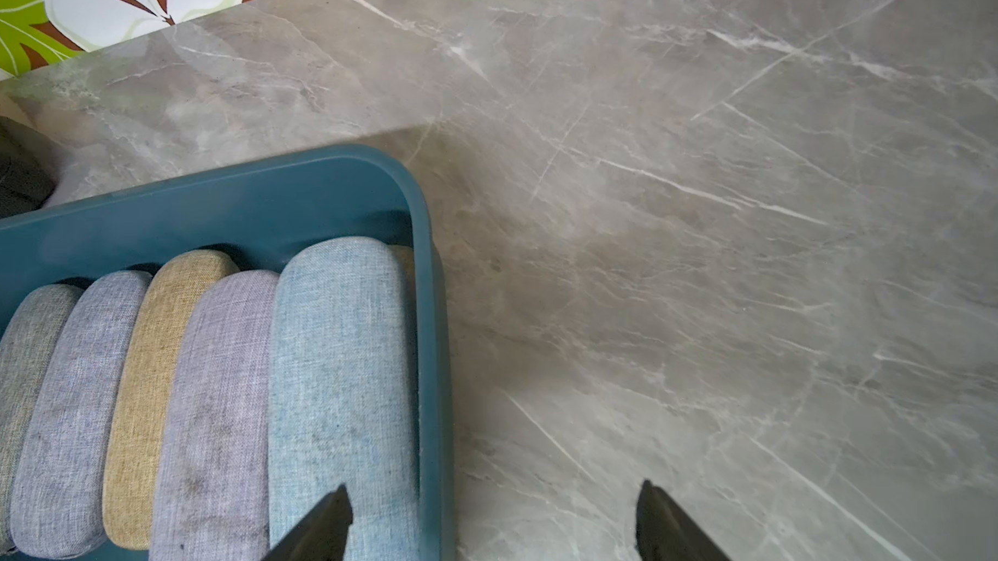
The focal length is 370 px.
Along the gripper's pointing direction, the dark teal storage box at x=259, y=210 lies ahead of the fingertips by 15 cm.
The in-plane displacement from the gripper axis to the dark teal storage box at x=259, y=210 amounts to 13 cm to the left and 4 cm up.
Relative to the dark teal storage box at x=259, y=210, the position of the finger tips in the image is lower.
